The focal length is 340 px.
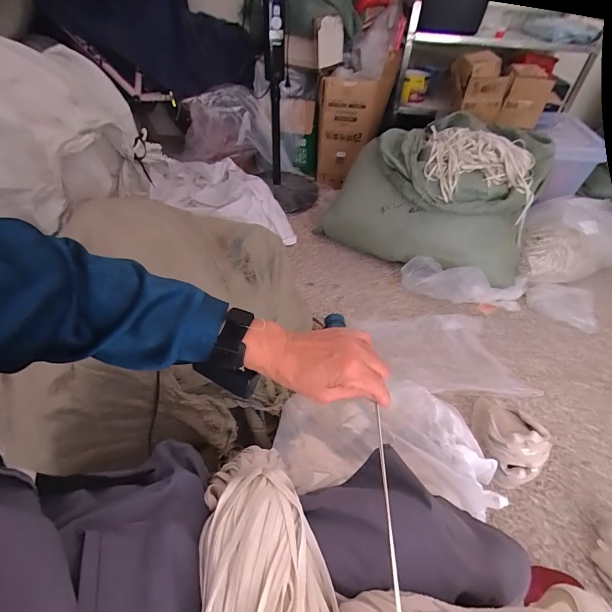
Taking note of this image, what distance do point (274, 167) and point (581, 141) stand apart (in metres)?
1.15

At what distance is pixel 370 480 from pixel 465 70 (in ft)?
4.60

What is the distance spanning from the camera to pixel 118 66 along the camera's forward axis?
191.1cm

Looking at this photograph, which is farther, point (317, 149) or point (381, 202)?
point (317, 149)

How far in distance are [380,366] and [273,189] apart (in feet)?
4.08

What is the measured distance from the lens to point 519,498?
75.4 centimetres

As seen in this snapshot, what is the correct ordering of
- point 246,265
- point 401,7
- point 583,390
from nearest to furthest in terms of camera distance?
point 246,265, point 583,390, point 401,7

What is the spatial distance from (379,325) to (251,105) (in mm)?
983

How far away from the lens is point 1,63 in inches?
25.19

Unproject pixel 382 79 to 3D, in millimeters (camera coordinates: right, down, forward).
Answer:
(272, -803, 1213)

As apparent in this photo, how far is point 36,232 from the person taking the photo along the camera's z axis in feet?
0.91

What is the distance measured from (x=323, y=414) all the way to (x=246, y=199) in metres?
0.93

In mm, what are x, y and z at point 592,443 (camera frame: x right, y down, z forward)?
(711, 341, 848)

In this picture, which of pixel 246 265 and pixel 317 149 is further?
pixel 317 149

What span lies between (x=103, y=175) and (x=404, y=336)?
34.55 inches

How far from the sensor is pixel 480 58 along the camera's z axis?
3.810 feet

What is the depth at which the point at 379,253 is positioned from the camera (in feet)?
4.05

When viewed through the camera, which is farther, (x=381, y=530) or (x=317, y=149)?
(x=317, y=149)

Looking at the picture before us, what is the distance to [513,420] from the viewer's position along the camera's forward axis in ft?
2.56

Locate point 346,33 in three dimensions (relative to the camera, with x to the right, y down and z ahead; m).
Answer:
(0.151, -1.001, 1.258)

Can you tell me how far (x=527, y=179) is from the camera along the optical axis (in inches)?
39.27

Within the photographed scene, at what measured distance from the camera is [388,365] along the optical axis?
94.7cm

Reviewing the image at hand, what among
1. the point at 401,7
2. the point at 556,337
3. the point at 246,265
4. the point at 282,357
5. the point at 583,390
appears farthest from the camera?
the point at 401,7
